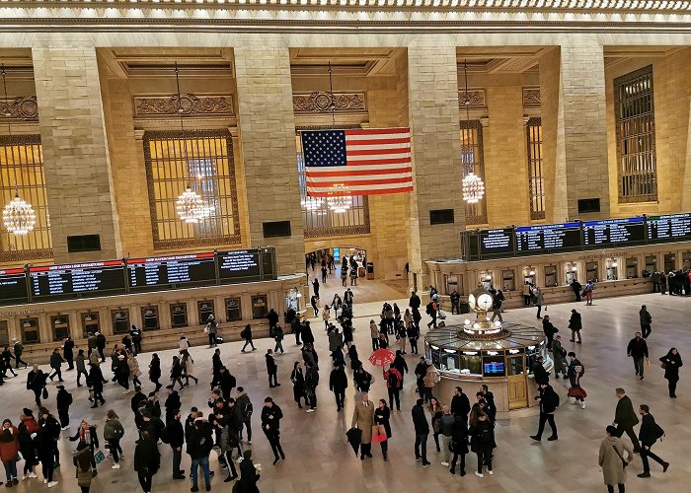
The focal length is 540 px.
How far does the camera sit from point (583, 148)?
2223cm

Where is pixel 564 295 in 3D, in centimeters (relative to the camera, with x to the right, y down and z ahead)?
(833, 186, 2055)

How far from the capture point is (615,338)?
1471 centimetres

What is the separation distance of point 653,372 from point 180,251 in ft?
65.6

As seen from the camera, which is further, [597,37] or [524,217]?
[524,217]

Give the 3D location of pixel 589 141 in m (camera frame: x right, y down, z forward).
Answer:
(10.10, -4.34, 22.28)

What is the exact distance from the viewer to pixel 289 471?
27.5ft

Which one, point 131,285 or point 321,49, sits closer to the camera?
point 131,285

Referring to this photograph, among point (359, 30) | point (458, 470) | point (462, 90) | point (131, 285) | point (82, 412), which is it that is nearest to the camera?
point (458, 470)

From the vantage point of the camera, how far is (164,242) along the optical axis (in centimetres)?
2530

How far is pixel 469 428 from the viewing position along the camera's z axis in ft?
26.2

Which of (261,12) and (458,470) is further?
(261,12)

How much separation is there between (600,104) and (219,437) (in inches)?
811

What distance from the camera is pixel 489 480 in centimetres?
770

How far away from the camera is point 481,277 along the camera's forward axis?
20.0 metres

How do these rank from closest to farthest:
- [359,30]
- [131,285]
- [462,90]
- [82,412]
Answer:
[82,412], [131,285], [359,30], [462,90]

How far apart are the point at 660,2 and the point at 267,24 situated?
53.2 feet

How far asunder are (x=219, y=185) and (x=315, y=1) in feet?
33.1

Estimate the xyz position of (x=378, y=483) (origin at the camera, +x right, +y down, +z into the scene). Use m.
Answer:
(0.48, 3.44, 7.82)

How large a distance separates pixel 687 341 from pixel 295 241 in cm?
1270

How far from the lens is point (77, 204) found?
18.6 meters

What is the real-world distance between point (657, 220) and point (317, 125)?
15482mm

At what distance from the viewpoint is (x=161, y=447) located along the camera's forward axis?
31.8ft
